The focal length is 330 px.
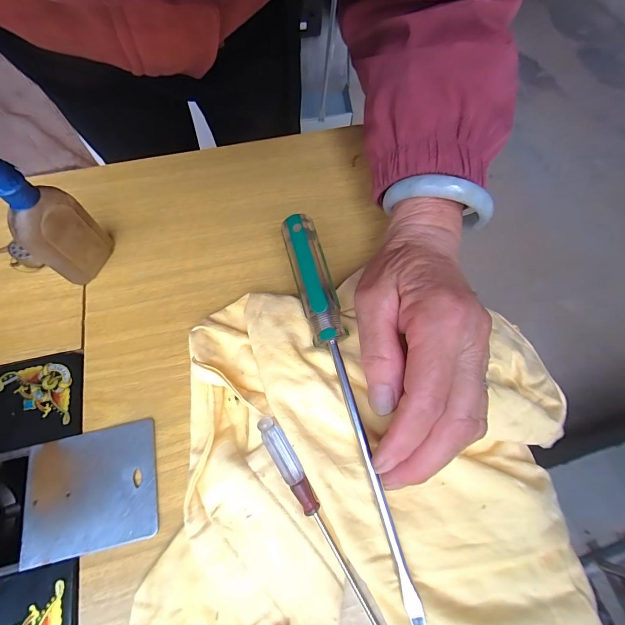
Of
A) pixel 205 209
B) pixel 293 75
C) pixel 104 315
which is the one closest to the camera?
pixel 104 315

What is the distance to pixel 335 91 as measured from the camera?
1.431 metres

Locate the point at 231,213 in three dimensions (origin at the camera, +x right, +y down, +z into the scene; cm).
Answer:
(-6.7, -8.2, 27.5)

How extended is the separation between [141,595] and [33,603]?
0.187 ft

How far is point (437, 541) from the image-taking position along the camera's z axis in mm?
172

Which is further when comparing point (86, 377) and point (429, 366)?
point (86, 377)

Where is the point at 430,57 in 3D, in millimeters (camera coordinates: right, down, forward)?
(74, -159, 211)

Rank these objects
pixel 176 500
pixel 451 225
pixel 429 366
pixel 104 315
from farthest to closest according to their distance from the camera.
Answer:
pixel 104 315 > pixel 451 225 > pixel 176 500 > pixel 429 366

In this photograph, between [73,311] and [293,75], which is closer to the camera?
[73,311]

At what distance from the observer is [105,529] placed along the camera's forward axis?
181mm

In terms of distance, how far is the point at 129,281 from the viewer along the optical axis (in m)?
0.249

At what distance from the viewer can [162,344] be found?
0.749 feet

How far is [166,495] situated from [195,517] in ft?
0.094

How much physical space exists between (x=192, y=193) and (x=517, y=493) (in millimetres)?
313

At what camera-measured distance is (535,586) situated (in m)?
0.166

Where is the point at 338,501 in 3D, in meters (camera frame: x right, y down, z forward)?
(0.014, 0.101, 0.174)

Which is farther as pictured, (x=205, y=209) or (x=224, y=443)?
(x=205, y=209)

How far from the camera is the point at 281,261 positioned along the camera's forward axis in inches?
10.21

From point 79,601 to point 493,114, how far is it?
37.3 cm

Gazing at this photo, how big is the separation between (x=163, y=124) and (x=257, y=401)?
56.3 centimetres

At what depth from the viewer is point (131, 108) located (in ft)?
1.728

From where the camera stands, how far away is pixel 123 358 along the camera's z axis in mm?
224

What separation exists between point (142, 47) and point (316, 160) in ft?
0.508
